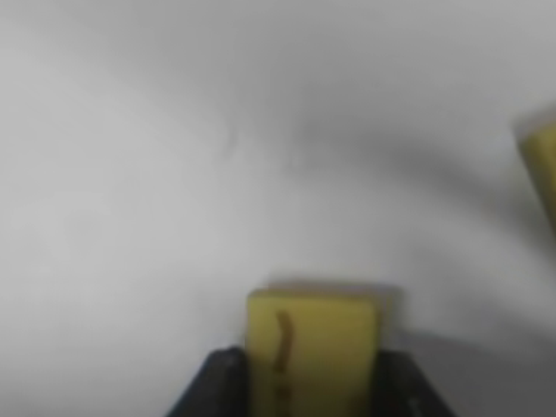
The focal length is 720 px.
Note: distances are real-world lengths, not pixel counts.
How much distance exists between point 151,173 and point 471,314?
0.198ft

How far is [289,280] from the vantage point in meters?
0.126

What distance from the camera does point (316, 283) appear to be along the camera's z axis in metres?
0.126

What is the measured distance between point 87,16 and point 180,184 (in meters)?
0.033

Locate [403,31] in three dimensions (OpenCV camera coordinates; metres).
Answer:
(0.021, -0.030, 0.123)

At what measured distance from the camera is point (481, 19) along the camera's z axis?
0.401ft

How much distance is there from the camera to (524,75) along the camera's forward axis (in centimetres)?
12.2

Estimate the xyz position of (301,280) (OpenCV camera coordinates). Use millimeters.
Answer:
(4, 13, 126)

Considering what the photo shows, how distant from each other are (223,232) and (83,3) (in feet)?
0.151

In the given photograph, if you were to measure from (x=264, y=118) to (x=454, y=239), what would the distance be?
3.9cm

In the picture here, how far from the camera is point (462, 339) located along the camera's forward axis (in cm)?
12.5

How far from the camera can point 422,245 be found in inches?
4.89

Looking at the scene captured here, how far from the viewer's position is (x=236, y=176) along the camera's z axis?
126 mm

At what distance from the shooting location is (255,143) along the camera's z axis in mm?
125

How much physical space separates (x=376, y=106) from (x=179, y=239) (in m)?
0.041

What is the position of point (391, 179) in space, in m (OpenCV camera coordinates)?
(0.020, -0.005, 0.124)

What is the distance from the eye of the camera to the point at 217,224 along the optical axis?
126 millimetres

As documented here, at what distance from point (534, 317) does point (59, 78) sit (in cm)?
9.1
